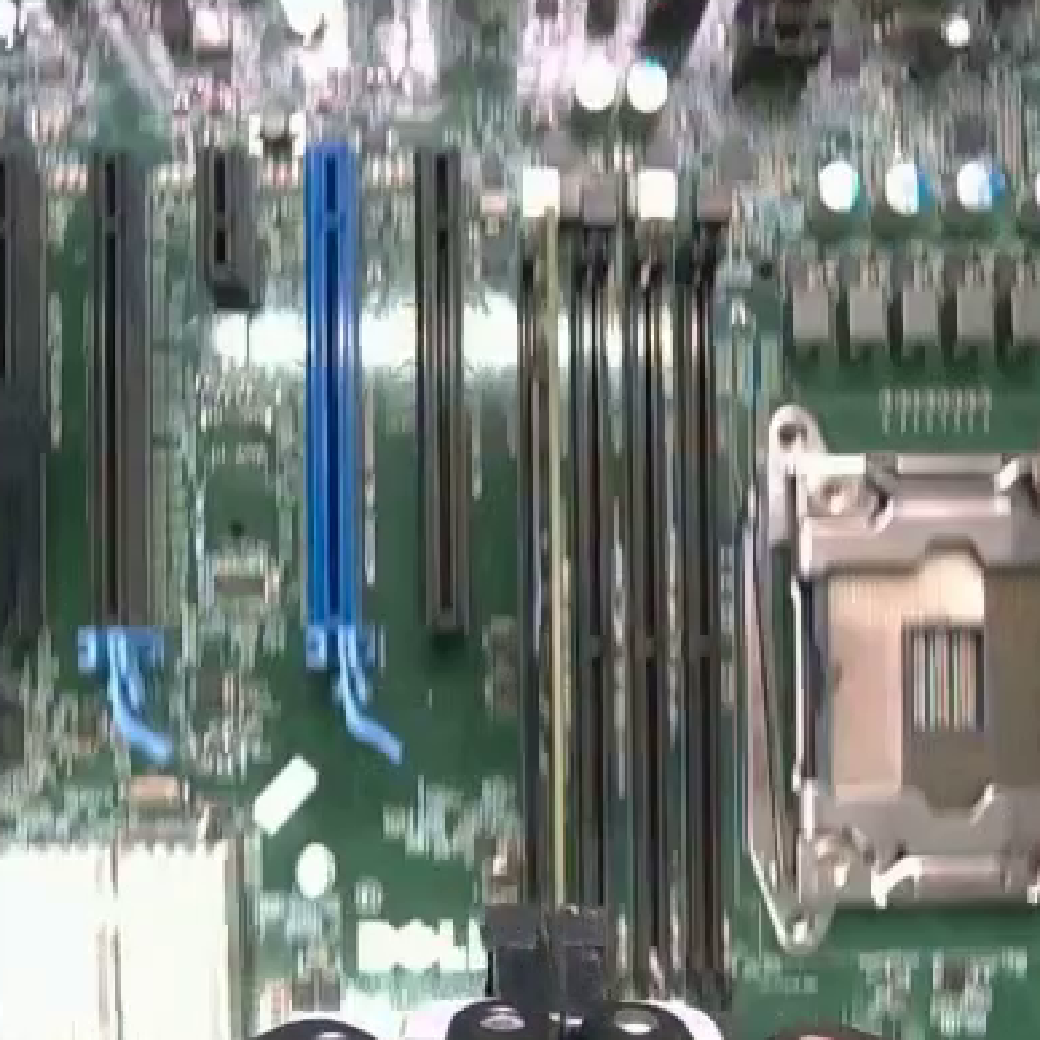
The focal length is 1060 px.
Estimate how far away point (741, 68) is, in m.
0.200
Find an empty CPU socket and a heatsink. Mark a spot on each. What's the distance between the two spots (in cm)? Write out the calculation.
Empty CPU socket: pixel (952, 682), depth ≈ 20.1 cm
Heatsink: pixel (113, 947), depth ≈ 19.5 cm
Offset across the image ≈ 16.5 cm
Depth offset = 20.1 − 19.5 = 0.6 cm
Total distance = √(offset across the image² + depth offset²) = √(16.5² + 0.6²) = 16.5 cm
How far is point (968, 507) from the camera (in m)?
0.199
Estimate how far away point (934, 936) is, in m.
0.203
